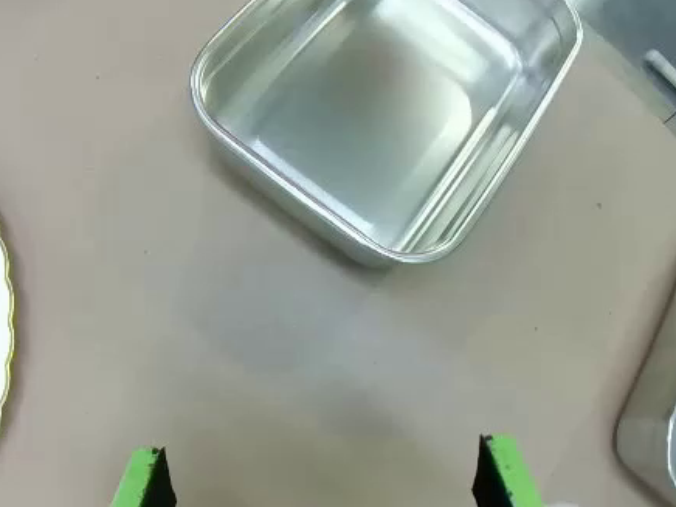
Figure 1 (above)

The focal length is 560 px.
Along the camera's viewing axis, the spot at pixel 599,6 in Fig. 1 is 61 inches out.
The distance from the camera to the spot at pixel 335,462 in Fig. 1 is 10 inches.
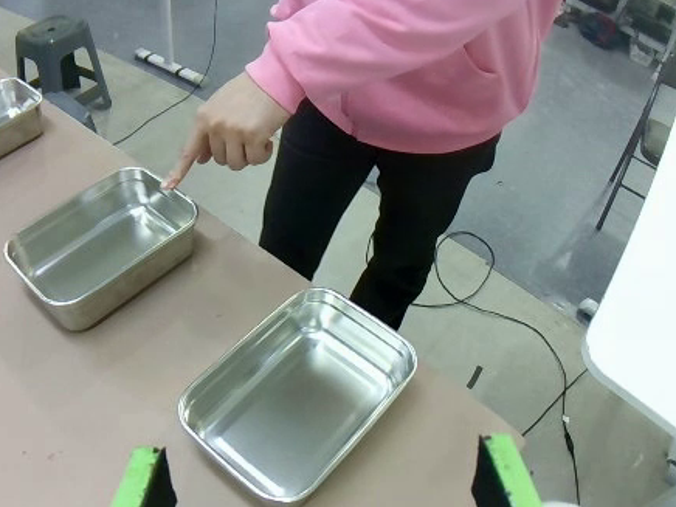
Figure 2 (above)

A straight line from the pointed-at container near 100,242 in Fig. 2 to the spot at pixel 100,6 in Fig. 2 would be 128 inches long.
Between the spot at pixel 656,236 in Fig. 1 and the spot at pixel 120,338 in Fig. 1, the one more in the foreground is the spot at pixel 120,338 in Fig. 1.
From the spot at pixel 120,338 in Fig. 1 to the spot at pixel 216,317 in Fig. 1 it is 2 inches.
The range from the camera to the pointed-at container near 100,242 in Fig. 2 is 23 inches.
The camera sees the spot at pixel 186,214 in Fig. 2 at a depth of 22 inches.
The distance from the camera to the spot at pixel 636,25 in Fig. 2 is 151 inches.
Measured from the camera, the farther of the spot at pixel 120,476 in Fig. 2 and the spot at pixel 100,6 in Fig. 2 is the spot at pixel 100,6 in Fig. 2.
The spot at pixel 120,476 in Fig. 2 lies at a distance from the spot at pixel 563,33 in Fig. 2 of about 164 inches.
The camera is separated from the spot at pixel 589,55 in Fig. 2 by 137 inches.
